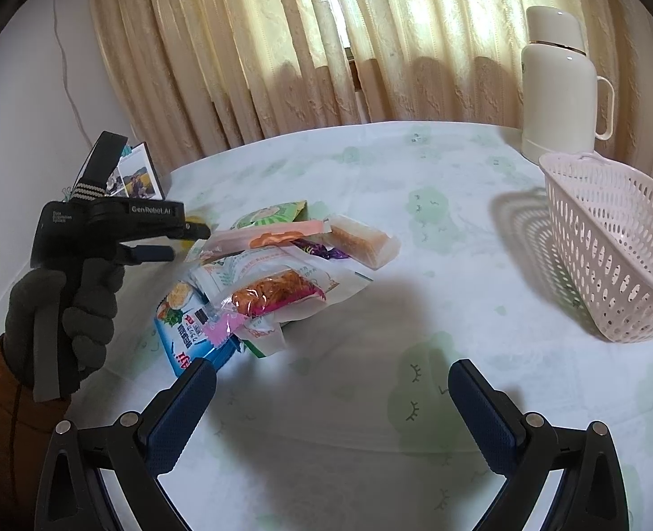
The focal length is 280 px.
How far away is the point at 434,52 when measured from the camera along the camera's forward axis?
0.628 meters

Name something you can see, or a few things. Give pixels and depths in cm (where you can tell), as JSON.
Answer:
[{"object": "pink slatted basket", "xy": [617, 262]}, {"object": "red-filled clear pouch", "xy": [281, 291]}, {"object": "blue bag", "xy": [187, 329], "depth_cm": 16.6}, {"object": "cream thermos", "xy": [559, 83]}, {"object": "pale wafer bar", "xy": [361, 240], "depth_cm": 20.2}]

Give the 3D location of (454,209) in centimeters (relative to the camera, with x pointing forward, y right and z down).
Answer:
(23.8, 12.1, -5.4)

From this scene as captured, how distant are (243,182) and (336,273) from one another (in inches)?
12.37

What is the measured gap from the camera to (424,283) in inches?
7.04

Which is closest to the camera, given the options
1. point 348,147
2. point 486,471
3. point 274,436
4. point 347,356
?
point 486,471

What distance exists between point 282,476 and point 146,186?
1.958 ft

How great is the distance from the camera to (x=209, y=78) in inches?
30.54

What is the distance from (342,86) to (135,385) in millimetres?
886

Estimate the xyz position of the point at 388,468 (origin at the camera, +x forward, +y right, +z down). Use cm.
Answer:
(9.9, 2.8, 9.3)

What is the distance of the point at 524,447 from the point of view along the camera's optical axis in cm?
4.8

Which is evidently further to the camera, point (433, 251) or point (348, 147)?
point (348, 147)

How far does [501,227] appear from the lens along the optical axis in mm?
204

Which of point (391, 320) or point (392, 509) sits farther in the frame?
point (391, 320)

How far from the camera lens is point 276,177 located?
0.400 meters

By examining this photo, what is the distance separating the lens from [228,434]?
12.7cm

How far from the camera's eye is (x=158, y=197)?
501 mm

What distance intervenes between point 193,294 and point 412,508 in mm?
193
